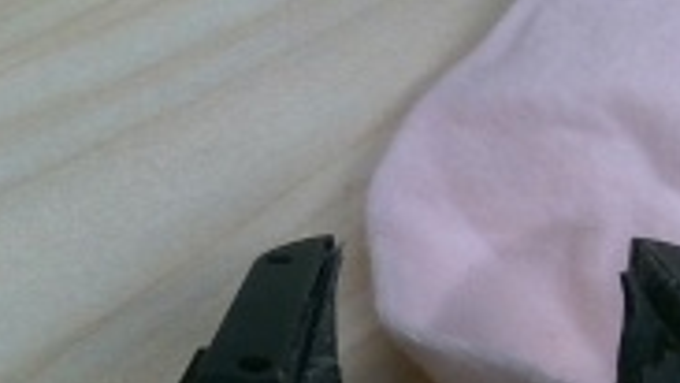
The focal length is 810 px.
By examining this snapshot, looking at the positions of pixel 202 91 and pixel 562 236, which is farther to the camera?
pixel 202 91

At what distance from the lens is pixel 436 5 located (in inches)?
5.91

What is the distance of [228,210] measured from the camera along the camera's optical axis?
0.438ft

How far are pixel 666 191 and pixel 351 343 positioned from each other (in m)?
0.05

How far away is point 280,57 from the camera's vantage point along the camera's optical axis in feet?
0.47

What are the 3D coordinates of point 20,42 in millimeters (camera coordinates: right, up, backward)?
(-52, 24, -140)

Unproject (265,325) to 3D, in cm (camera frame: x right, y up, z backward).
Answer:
(-0.7, -1.3, -8.0)

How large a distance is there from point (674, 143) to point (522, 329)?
0.03 metres

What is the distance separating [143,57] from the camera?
141 mm

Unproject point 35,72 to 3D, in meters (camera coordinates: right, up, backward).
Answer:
(-0.049, 0.019, -0.139)

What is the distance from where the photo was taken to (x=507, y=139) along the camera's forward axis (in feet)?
0.38

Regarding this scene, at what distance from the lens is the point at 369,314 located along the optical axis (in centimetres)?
12.5

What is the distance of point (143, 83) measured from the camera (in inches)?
5.50

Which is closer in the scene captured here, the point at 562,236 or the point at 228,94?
the point at 562,236

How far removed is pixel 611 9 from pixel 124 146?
0.08 m

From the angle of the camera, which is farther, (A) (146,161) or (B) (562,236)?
(A) (146,161)

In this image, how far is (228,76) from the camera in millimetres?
141

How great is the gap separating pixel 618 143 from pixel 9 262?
0.09 meters

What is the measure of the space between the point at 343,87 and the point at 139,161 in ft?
0.12

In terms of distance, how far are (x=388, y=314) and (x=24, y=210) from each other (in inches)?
2.36

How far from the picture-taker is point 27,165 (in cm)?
13.3
